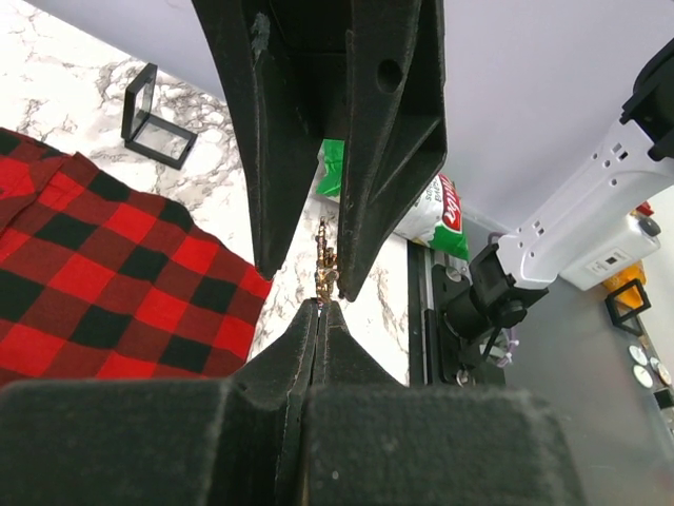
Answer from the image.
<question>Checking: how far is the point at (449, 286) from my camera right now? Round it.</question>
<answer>63 cm.</answer>
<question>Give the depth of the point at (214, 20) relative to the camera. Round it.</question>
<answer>14 cm.</answer>
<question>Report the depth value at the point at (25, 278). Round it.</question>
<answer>35 cm.</answer>
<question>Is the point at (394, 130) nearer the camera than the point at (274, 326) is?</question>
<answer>Yes.</answer>
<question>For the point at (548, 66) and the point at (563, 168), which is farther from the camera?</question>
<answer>The point at (563, 168).</answer>
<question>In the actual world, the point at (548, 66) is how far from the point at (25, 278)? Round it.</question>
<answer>71 cm.</answer>
